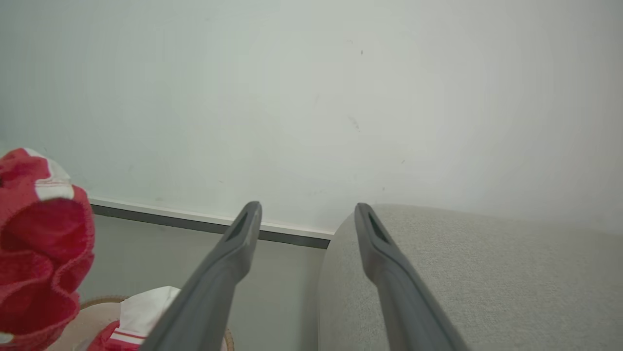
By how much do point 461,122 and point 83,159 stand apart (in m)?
1.083

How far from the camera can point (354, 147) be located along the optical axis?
25.67 inches

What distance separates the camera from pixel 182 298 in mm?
63

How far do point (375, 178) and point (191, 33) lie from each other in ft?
1.922

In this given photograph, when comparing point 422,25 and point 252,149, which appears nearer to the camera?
point 422,25

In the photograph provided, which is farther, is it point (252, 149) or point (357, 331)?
point (252, 149)

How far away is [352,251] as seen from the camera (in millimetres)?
387

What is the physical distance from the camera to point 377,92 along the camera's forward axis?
58.2 centimetres

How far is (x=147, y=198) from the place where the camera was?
759 millimetres

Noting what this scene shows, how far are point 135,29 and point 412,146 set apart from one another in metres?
0.738

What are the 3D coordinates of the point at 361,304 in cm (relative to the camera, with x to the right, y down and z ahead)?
(6.5, 14.1, 30.3)

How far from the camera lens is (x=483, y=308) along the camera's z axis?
25.3 centimetres

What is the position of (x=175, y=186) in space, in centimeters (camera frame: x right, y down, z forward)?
(-41.5, -2.3, 73.4)

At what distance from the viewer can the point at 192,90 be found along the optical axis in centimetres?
59.9

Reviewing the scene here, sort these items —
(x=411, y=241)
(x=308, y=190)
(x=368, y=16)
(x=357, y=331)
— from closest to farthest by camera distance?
(x=357, y=331) → (x=411, y=241) → (x=368, y=16) → (x=308, y=190)

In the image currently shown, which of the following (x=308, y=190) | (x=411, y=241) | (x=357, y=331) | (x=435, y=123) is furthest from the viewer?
(x=308, y=190)

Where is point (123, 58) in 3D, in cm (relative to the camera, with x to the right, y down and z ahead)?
(-45.8, -33.3, 56.6)

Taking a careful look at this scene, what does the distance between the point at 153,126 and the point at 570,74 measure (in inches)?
42.09

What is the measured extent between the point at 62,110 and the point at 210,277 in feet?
2.969

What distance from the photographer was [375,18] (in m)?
0.509

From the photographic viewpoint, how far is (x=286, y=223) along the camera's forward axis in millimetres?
784

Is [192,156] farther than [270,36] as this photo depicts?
Yes

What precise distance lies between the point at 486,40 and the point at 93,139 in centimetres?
105.1
